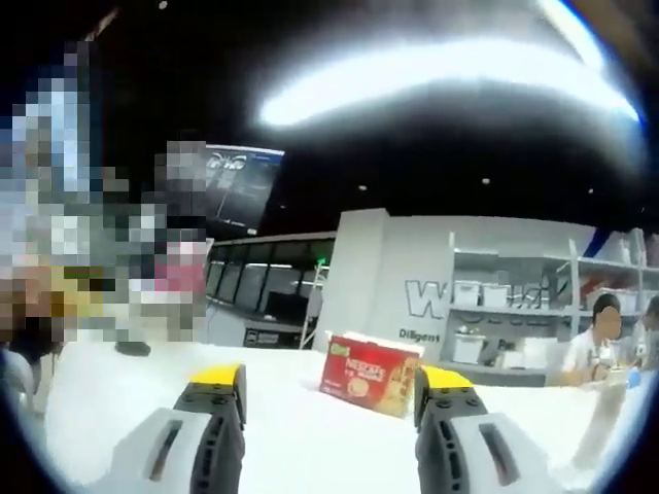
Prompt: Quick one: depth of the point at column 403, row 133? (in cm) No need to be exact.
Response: 170 centimeters

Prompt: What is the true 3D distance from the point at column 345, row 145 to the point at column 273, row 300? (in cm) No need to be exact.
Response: 316 centimeters

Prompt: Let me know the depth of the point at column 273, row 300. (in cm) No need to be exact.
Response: 418 centimeters

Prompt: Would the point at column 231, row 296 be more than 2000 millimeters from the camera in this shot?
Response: yep

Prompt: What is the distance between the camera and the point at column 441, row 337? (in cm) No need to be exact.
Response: 176 centimeters

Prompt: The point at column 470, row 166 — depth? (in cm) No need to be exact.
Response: 176 centimeters

